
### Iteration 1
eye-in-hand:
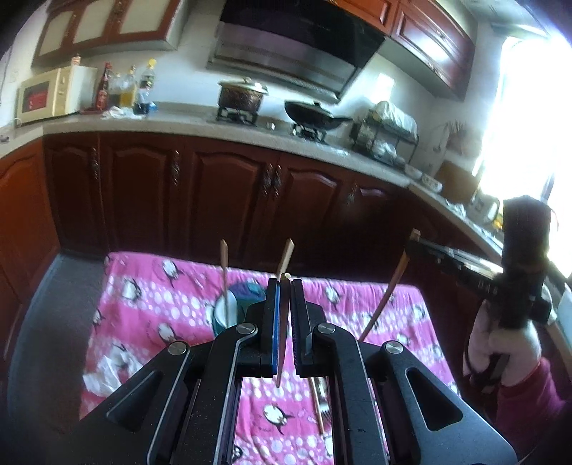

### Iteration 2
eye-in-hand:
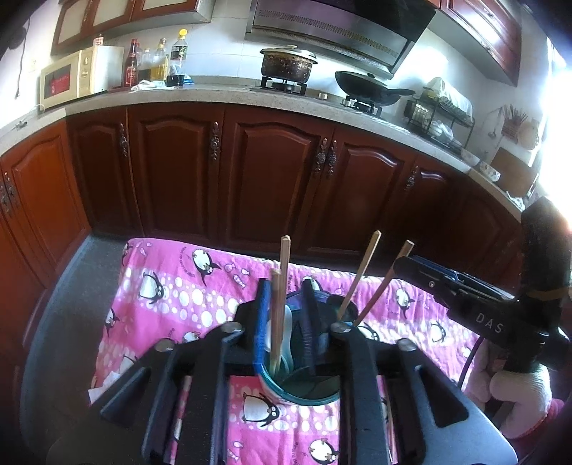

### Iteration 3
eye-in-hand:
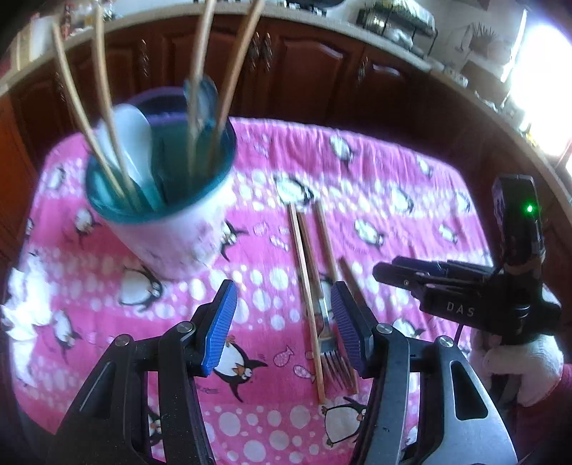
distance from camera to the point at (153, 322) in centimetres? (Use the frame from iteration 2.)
28.0

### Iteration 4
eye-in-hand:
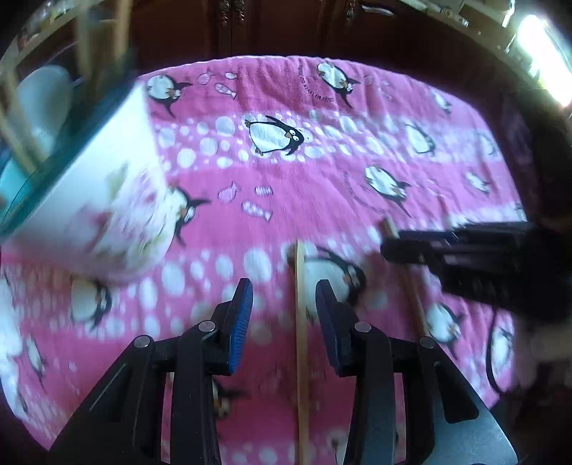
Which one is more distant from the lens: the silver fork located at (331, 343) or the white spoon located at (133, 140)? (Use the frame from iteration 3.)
silver fork
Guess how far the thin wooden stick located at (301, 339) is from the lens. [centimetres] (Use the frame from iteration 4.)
12.9

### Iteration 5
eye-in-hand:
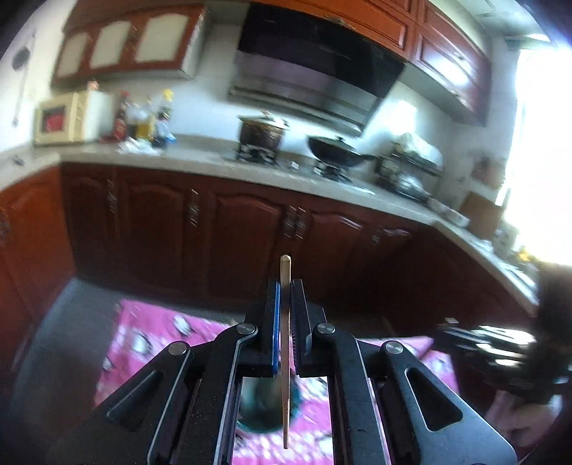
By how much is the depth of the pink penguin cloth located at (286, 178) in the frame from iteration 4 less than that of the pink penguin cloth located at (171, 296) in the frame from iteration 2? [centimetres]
12.9
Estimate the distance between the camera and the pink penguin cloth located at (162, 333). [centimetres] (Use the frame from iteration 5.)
37.0
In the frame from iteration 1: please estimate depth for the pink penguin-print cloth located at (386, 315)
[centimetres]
53.8
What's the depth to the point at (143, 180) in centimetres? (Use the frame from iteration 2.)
79.0
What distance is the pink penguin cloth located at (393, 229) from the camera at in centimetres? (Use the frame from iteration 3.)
30.1
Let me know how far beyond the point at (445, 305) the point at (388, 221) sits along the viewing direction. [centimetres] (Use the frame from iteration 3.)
20.0
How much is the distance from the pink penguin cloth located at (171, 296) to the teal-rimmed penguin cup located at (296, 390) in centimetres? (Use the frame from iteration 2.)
23.5
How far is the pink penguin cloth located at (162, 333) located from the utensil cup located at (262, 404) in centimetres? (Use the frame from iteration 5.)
24.7
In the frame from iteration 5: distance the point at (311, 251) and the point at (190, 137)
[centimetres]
96.9
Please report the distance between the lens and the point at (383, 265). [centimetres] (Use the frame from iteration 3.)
18.6
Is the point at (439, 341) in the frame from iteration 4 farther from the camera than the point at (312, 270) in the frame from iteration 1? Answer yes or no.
no
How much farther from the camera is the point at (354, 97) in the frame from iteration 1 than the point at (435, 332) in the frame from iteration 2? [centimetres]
91.8
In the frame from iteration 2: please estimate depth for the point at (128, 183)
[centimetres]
78.3
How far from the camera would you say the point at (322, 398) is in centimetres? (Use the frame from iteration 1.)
32.6
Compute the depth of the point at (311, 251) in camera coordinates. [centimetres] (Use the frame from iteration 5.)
100.9
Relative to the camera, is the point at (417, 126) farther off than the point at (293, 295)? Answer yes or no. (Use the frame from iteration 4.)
yes
